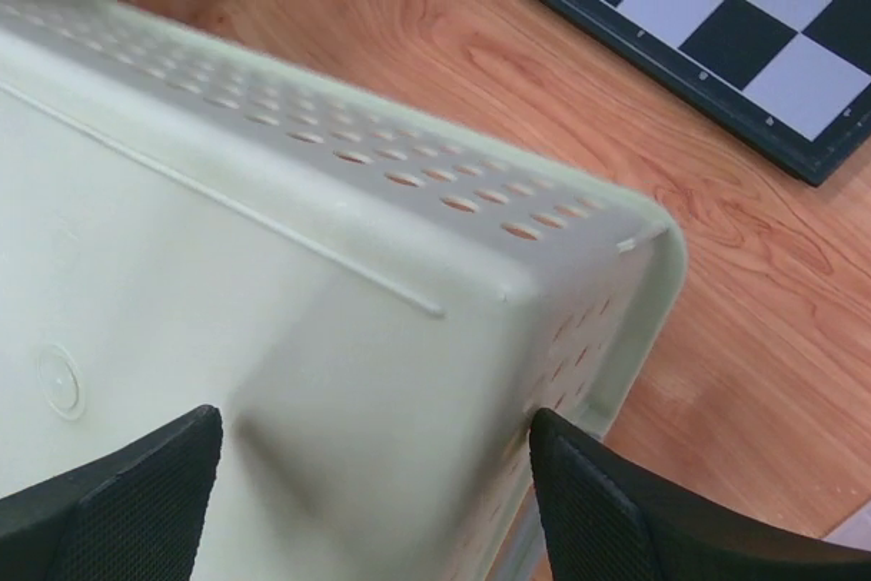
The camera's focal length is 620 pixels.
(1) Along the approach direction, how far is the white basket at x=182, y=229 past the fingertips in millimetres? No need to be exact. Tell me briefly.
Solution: About 36 mm along the axis.
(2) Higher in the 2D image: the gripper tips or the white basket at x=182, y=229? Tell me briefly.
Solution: In the 2D image, the white basket at x=182, y=229 appears higher than the gripper tips.
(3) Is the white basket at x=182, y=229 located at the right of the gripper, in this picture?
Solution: no
